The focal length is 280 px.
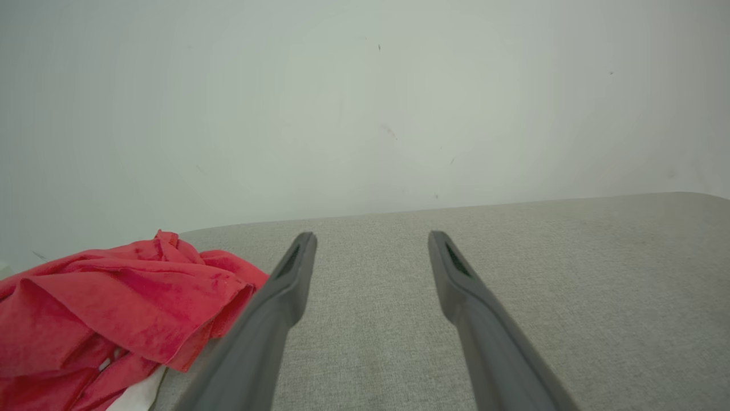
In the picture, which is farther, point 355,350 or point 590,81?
point 590,81

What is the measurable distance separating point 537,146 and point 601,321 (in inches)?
22.96

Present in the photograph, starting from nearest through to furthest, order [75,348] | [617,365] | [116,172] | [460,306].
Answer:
[460,306], [75,348], [617,365], [116,172]

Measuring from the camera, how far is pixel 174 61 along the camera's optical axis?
53.4 cm

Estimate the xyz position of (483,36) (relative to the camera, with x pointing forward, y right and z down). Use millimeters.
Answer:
(579, 253, -337)

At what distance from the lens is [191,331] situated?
189mm

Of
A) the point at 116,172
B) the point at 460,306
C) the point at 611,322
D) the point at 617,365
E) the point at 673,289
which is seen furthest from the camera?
the point at 116,172

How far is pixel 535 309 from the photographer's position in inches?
9.45

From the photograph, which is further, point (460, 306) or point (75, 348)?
point (75, 348)

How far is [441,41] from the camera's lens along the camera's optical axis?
0.574 m

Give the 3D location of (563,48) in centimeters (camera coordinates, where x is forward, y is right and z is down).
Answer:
(60.7, 44.5, -33.3)

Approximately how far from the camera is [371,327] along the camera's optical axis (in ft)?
0.760

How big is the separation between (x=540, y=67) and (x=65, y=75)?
98.1 cm

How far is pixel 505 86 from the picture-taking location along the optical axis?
627mm

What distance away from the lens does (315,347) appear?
219 mm

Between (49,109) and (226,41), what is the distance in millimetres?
392

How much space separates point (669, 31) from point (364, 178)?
31.68 inches

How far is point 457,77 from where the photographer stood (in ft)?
1.995

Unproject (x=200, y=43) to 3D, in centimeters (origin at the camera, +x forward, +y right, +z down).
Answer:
(52.6, -30.7, -29.5)

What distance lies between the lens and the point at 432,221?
15.78 inches

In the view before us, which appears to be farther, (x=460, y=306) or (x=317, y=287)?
(x=317, y=287)

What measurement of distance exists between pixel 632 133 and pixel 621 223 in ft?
1.763

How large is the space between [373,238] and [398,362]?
171 millimetres
